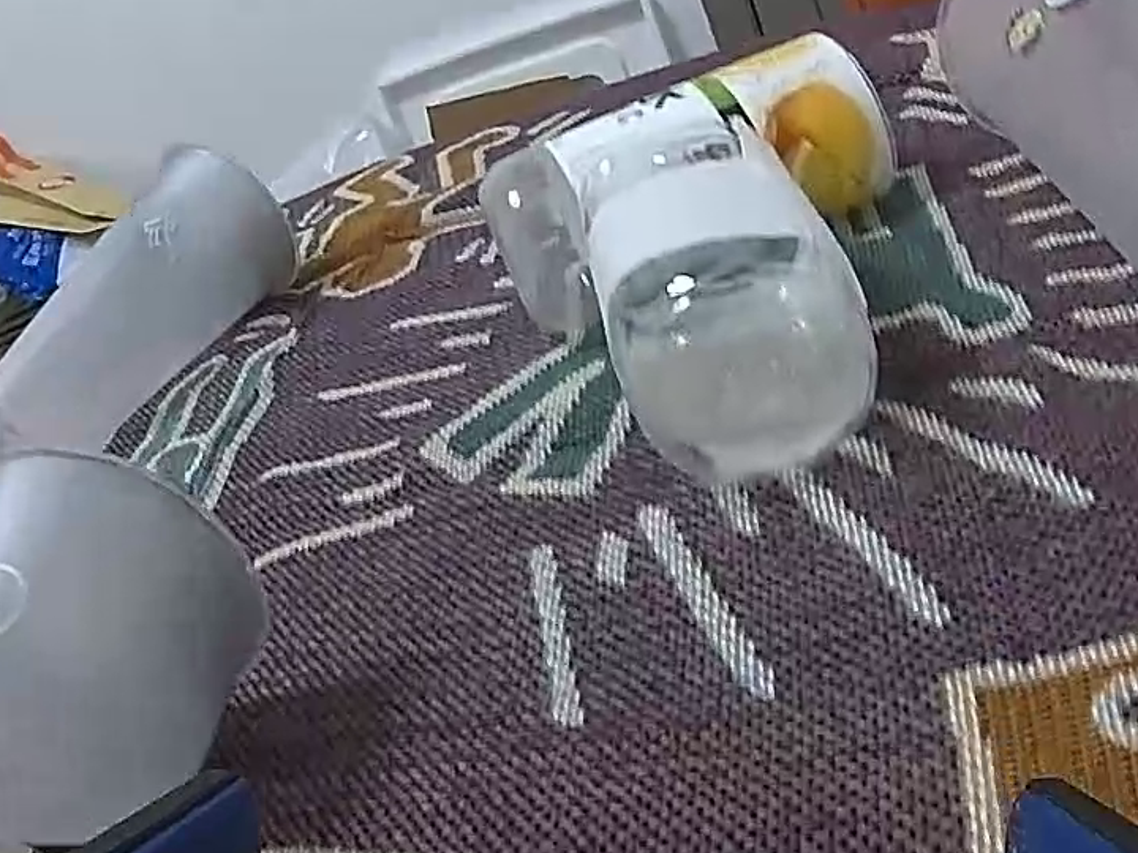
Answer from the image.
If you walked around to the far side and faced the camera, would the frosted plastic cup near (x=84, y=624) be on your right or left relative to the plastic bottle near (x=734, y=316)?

Right.

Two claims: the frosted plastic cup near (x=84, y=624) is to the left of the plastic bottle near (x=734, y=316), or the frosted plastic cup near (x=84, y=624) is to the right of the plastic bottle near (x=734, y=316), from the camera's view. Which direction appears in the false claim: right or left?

Right.

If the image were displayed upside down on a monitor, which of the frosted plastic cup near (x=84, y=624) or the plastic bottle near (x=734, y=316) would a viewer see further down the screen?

The plastic bottle.

